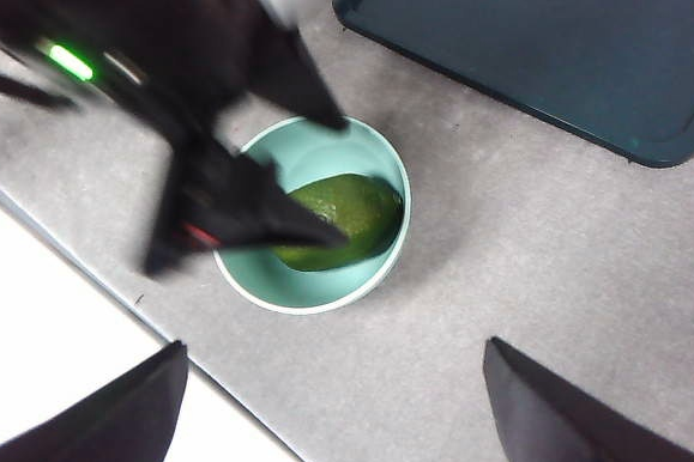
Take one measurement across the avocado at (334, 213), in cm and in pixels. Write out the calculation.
Actual size ≈ 5.4 cm
Edges: (325, 178), (348, 265)
Apparent size = sqrt((348 - 325)^2 + (265 - 178)^2) = 90 px
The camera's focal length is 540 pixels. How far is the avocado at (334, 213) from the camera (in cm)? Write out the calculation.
Distance = focal length * actual size / apparent size = 540 * 5.4 / 90 = 32.4 cm
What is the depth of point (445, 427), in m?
0.303
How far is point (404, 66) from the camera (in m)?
0.379
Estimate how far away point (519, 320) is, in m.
0.309
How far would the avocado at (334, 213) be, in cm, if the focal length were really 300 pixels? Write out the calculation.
Distance = focal length * actual size / apparent size = 300 * 5.4 / 90 = 18.0 cm
